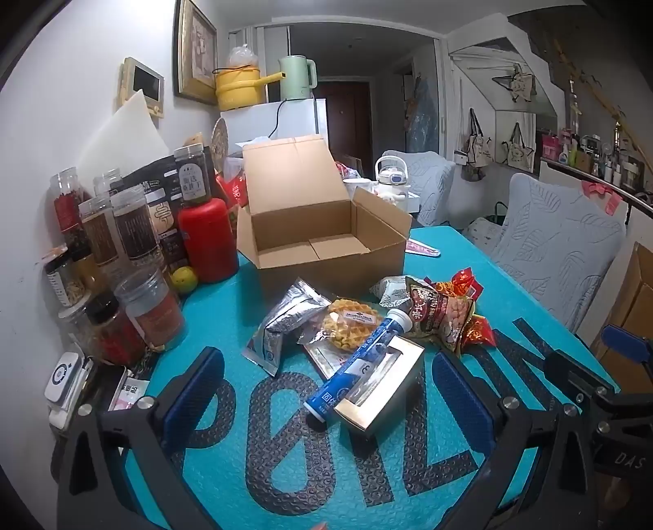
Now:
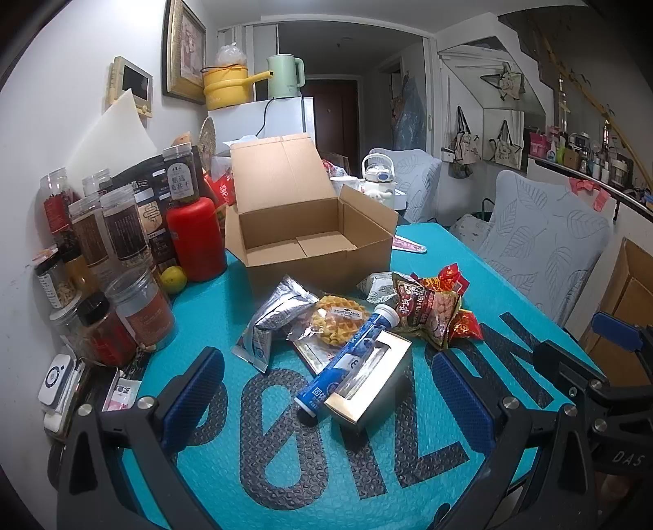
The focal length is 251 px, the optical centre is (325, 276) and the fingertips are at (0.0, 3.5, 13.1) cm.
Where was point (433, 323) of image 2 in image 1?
[446, 329]
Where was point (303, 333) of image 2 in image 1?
[315, 337]
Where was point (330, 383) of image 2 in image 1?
[340, 388]
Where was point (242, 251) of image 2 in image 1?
[253, 253]
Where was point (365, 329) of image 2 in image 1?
[377, 334]
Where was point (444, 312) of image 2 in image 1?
[458, 318]
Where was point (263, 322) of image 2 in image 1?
[274, 325]
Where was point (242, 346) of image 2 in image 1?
[252, 348]
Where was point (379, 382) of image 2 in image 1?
[390, 388]
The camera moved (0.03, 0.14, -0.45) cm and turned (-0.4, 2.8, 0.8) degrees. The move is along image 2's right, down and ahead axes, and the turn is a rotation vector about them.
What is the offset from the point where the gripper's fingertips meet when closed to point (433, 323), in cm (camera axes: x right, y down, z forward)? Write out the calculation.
Match in image 1: (446, 329)
Lens distortion: too large to triangulate
Depth ≈ 28.4 cm
Right of the camera ≈ 13.2 cm
Down from the camera ≈ 5.8 cm
Offset = (right, down, depth) - fingertips = (13.2, 5.8, 28.4) - (0.0, 3.5, 13.1) = (13.2, 2.3, 15.3) cm
Is that point where the fingertips would close? no
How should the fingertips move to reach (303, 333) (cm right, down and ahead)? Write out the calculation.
Match in image 1: (315, 337)
Lens distortion: small
With the camera's turn undone = (315, 337) rotated by (0.4, -2.8, -0.8) degrees = (304, 336)
Disparity in y = 336 - 333 = 3 px, too small to triangulate
Depth ≈ 29.2 cm
Right of the camera ≈ -2.5 cm
Down from the camera ≈ 6.8 cm
Offset = (right, down, depth) - fingertips = (-2.5, 6.8, 29.2) - (0.0, 3.5, 13.1) = (-2.5, 3.3, 16.1) cm
Is that point where the fingertips would close? no
